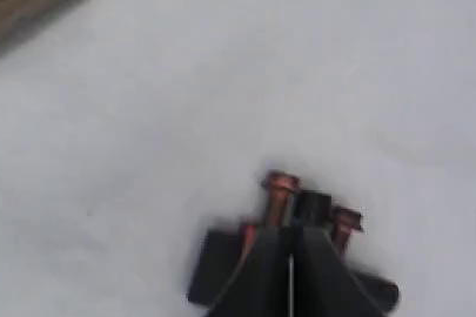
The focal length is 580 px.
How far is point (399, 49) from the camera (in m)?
0.320
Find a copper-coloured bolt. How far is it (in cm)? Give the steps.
Location: (348, 222)
Edges: (346, 249), (348, 209)
Span in pixels = sqrt((348 - 346)^2 + (249 - 209)^2) = 40 px
True span: about 2.1 cm
Depth = focal length * true span / span in pixels = 580 * 2.1 / 40 = 30.4 cm
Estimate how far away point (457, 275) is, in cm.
34.0
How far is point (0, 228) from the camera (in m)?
0.235
